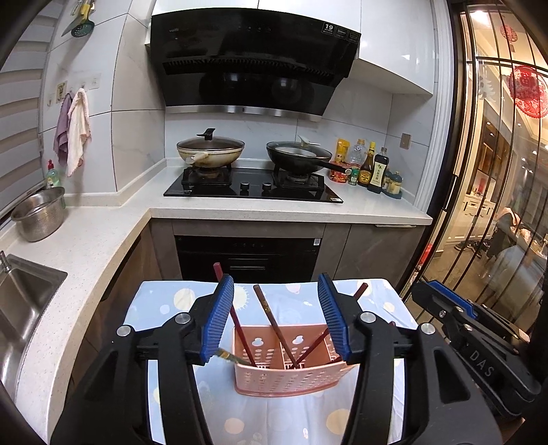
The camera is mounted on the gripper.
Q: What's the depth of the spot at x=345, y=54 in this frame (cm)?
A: 66.2 cm
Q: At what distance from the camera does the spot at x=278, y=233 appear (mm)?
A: 811 mm
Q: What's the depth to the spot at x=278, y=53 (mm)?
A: 672 mm
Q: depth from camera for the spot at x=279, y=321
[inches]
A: 16.1 in
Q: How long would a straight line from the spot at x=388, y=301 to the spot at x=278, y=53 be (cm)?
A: 98.5 cm
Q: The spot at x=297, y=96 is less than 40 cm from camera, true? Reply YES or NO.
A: NO
